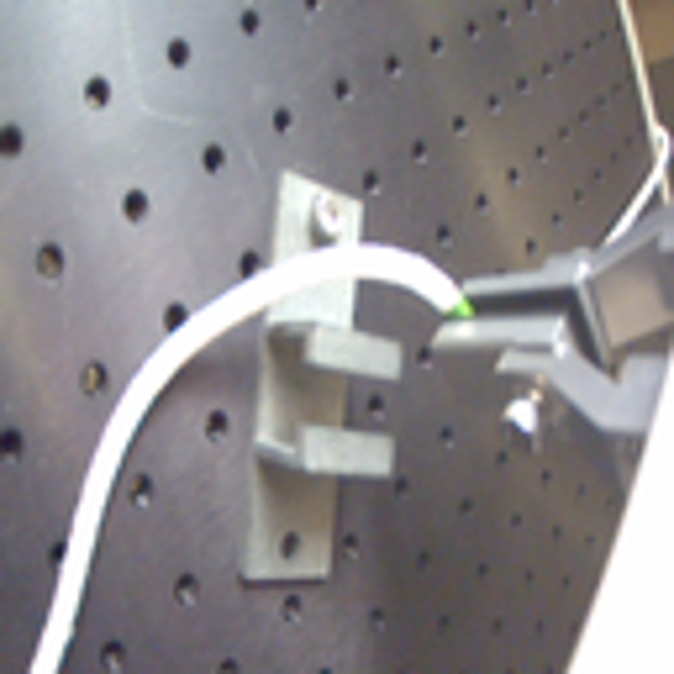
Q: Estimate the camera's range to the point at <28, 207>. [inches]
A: 4.7 in
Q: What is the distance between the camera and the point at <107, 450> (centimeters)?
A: 12.7 cm
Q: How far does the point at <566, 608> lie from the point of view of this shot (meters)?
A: 0.260 m
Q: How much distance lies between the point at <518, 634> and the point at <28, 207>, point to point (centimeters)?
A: 23.3 cm
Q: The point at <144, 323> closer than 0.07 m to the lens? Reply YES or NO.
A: NO
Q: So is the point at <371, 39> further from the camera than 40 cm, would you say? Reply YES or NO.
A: NO
